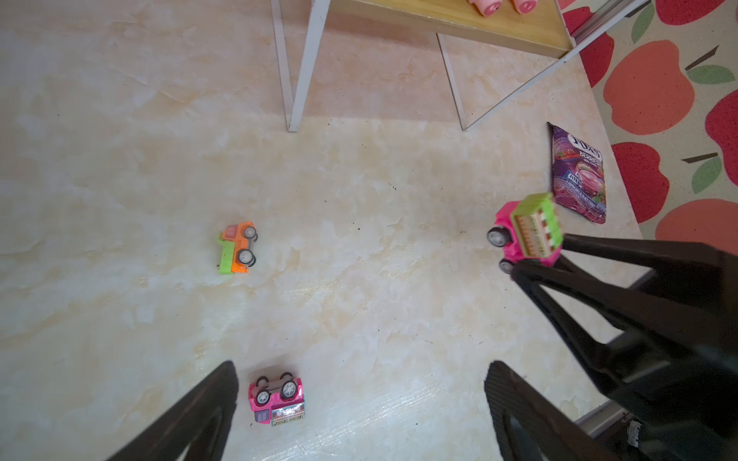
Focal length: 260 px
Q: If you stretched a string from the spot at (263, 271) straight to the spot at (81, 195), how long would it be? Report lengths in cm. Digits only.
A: 17.0
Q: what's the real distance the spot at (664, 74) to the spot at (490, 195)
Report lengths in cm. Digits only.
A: 52.6
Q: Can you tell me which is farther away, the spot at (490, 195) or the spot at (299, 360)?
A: spot at (490, 195)
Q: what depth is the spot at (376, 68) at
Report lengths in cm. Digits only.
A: 39.3
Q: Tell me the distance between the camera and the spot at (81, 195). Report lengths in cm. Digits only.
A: 23.3
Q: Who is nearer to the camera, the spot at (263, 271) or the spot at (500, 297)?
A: spot at (263, 271)
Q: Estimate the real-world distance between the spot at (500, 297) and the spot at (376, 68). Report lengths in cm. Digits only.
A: 37.1
